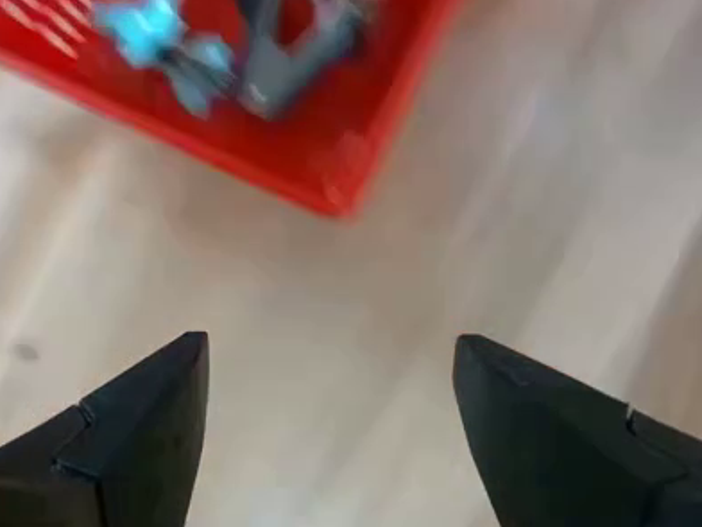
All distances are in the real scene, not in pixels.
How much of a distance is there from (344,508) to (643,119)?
0.625 ft

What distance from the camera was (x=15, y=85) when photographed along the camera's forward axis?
239mm

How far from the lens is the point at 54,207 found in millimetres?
237

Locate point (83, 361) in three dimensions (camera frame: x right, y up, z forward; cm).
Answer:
(-11.4, -4.1, 23.4)

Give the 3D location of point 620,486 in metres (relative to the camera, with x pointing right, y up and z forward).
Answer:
(0.028, -0.024, 0.065)

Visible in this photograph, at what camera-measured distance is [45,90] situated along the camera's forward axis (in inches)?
9.41

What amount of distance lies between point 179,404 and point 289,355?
151 millimetres

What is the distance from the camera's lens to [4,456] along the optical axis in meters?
0.059

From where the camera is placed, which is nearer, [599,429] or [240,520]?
[599,429]

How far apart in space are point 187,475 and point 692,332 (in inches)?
8.25

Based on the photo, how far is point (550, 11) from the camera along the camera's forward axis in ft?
0.779

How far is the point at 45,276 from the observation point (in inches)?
9.29

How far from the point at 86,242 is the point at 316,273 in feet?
0.325

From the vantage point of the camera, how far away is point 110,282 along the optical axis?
0.236 m

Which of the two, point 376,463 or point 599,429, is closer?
point 599,429

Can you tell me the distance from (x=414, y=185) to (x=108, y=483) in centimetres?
19.2

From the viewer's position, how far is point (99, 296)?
0.235m

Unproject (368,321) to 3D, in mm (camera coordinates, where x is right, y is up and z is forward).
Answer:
(6, -23, 234)

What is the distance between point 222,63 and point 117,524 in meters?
0.201

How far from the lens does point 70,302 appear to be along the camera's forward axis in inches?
9.27
